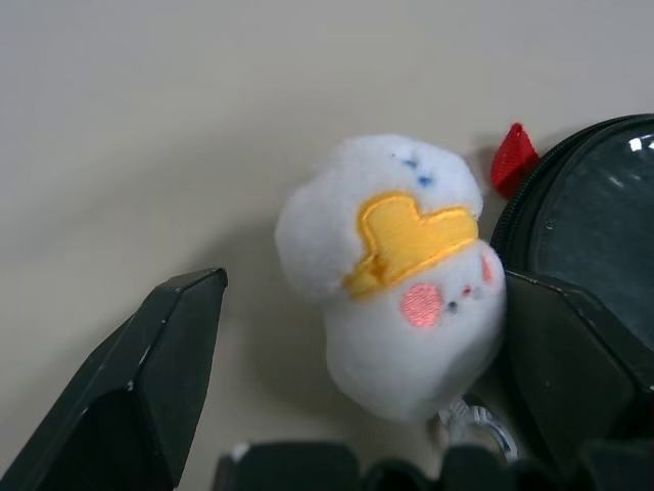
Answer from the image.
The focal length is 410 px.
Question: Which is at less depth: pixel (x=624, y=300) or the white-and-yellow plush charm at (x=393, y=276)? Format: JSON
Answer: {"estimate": "white-and-yellow plush charm at (x=393, y=276)"}

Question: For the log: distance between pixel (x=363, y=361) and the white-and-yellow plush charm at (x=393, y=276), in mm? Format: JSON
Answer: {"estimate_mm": 19}

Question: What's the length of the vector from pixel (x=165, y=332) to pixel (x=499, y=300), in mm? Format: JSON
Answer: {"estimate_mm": 67}

